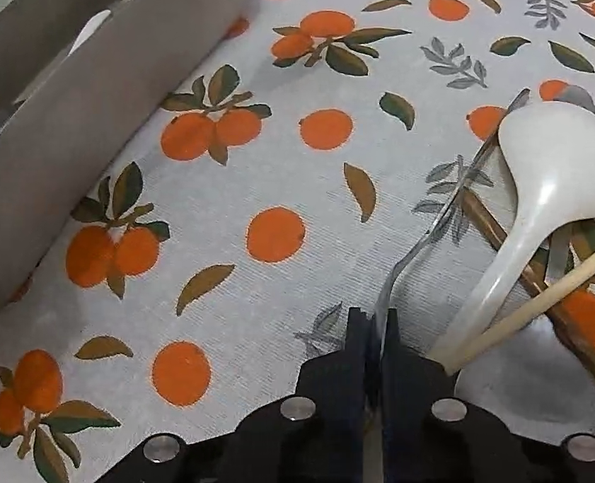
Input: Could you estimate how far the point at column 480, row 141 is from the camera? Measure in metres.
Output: 0.153 m.
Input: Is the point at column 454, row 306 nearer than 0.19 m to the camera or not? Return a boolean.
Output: True
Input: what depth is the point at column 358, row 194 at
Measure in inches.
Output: 6.0 in.
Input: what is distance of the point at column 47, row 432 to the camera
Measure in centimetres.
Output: 13.2 cm.
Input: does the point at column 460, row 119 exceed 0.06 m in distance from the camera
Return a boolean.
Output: True
